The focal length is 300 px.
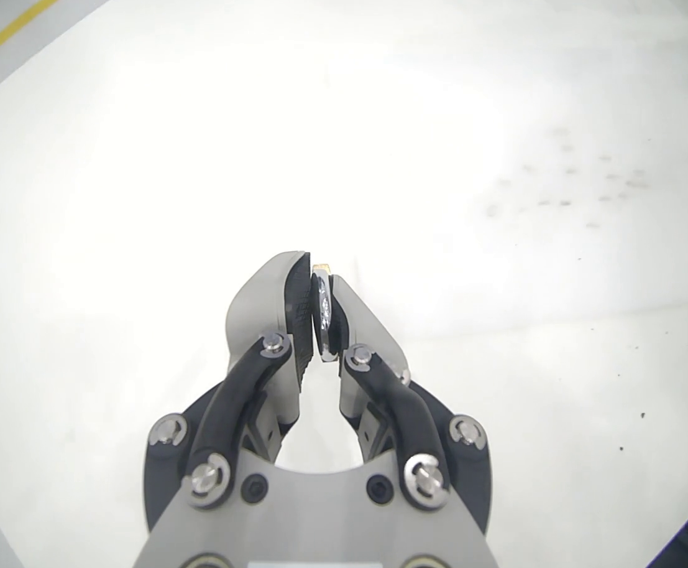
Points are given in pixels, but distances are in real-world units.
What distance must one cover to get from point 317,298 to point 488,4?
27.8cm

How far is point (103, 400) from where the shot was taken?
0.587 ft

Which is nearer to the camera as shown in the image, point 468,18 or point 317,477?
point 317,477

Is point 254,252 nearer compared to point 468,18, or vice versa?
point 254,252

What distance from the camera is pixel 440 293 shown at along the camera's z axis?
0.193m

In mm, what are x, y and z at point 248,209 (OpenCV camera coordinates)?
(-64, -50, 196)

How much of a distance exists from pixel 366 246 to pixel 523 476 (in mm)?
173

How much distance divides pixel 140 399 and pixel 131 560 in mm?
107

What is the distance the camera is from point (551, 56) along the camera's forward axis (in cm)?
21.8

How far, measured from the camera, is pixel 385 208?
0.198 m

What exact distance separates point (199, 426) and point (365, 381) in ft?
0.149

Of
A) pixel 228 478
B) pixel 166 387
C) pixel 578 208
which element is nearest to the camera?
pixel 228 478

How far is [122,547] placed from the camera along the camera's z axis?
0.170 metres

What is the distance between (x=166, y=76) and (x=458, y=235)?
242mm

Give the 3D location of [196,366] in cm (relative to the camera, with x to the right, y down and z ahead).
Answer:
(-9.5, 5.3, 18.4)

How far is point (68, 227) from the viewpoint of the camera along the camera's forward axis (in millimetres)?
191

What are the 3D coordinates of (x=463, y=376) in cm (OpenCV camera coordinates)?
(7.4, 5.7, 18.8)

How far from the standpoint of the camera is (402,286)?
19.3 cm

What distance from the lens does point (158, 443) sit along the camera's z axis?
68 millimetres

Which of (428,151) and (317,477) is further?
(428,151)

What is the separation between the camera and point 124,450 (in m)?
0.177

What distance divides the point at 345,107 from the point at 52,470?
0.320 m

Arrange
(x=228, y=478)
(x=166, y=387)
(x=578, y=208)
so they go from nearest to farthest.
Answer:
(x=228, y=478) < (x=166, y=387) < (x=578, y=208)
